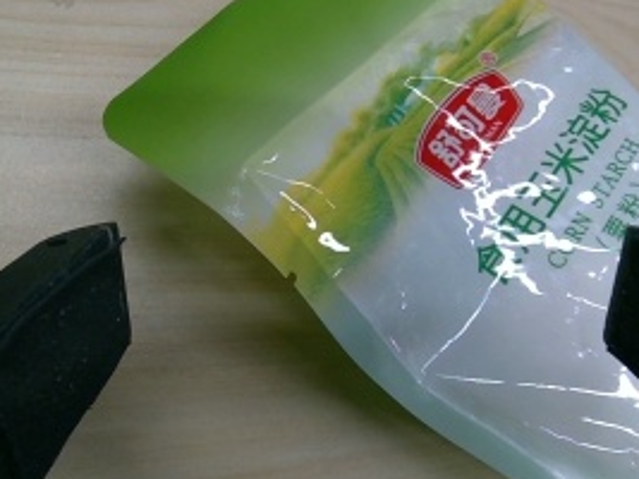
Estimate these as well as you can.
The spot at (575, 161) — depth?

Roughly 144 millimeters.

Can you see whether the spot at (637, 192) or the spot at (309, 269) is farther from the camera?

The spot at (637, 192) is further away.

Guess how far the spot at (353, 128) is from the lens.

I'd say 129 millimeters.

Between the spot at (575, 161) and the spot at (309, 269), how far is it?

That's roughly 84 millimeters.

